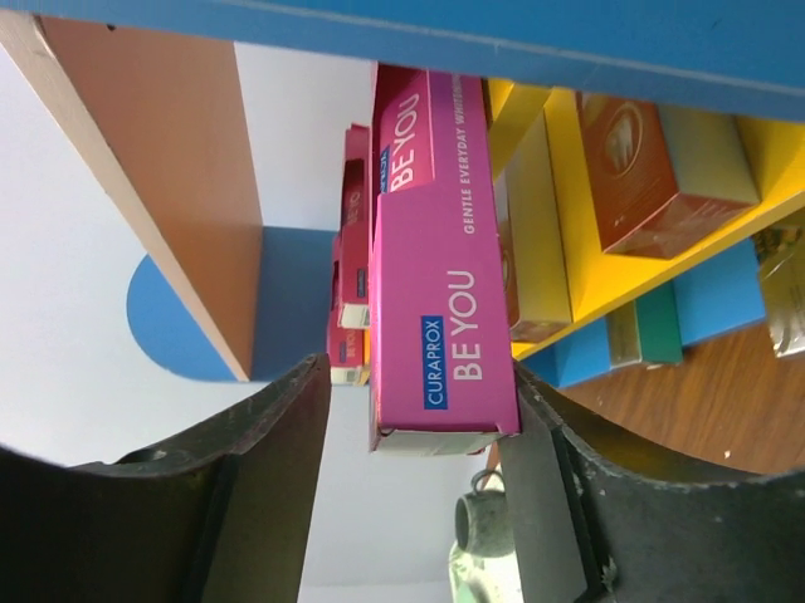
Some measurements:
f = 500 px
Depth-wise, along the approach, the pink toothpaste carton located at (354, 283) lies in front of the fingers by 14.0 cm.
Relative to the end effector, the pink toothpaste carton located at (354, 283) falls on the left.
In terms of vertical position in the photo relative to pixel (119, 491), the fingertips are further up.
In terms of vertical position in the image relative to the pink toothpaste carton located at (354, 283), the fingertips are further down.
